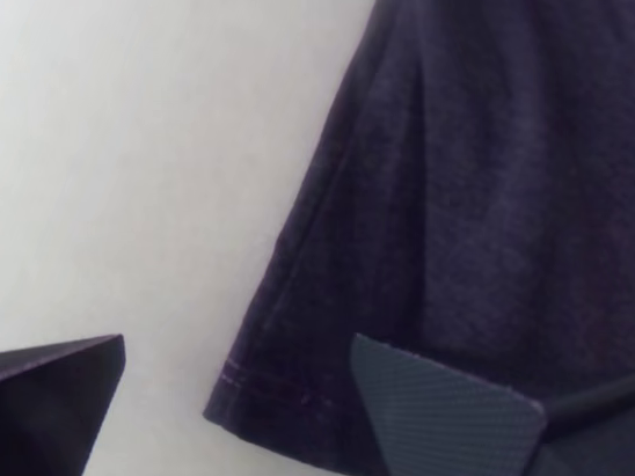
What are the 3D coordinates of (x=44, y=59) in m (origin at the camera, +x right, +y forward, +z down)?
(-0.104, 0.120, -0.073)

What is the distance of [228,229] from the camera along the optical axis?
12.6 cm

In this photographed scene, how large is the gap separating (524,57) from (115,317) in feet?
0.543

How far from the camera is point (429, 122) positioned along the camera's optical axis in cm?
11.4

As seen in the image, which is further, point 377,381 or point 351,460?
point 351,460

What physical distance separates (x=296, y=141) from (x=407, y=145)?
3.5 cm

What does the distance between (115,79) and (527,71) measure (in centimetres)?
14.1

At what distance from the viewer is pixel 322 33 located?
124 mm

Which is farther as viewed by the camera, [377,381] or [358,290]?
[358,290]

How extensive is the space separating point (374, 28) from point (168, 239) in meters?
0.099

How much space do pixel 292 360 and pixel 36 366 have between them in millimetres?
76

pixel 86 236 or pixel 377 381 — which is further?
pixel 86 236

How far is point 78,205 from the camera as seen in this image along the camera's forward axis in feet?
0.406

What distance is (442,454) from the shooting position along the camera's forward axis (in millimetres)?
67

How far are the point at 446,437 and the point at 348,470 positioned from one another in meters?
0.074

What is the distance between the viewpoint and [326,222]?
4.53 inches

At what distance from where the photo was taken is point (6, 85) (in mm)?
120

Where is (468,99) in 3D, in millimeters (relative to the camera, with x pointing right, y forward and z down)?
(47, 110, -41)

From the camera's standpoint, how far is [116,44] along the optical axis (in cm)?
12.1

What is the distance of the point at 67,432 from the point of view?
66mm

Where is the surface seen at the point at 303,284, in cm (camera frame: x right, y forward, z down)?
(-0.4, 11.6, 1.3)
